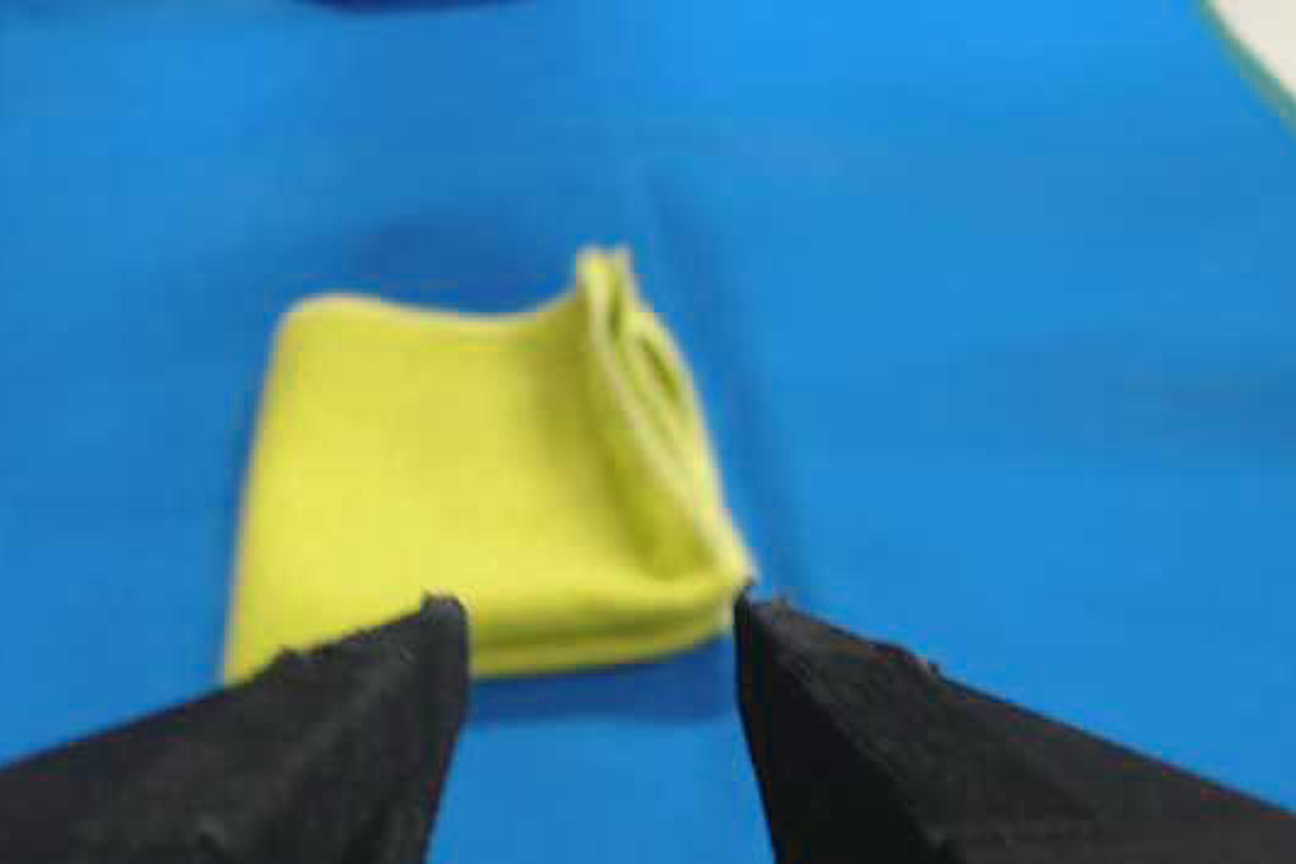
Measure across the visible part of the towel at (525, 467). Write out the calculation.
Physical span ≈ 13.3 cm
Edge pixels: (243, 503), (705, 445)
Apparent span = √((705 − 243)² + (503 − 445)²) = 466 px
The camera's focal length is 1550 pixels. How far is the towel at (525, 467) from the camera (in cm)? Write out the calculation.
Distance from the camera = focal length × physical span ÷ apparent span = 1550 × 13.3 ÷ 466 = 44.2 cm
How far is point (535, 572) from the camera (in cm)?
40.9
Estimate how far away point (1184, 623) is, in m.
0.41
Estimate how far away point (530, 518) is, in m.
0.43
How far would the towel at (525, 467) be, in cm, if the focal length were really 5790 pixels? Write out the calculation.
Distance from the camera = focal length × physical span ÷ apparent span = 5790 × 13.3 ÷ 466 = 165.3 cm
